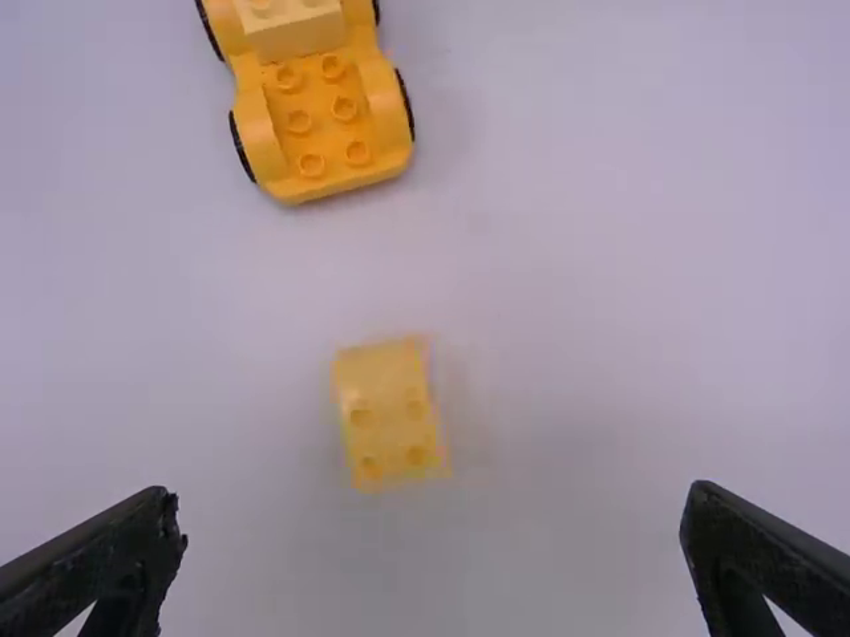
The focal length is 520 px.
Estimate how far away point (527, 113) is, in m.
0.203
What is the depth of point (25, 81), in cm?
19.5
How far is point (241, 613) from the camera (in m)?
0.187
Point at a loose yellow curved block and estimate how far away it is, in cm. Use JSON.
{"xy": [388, 413], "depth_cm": 17.0}
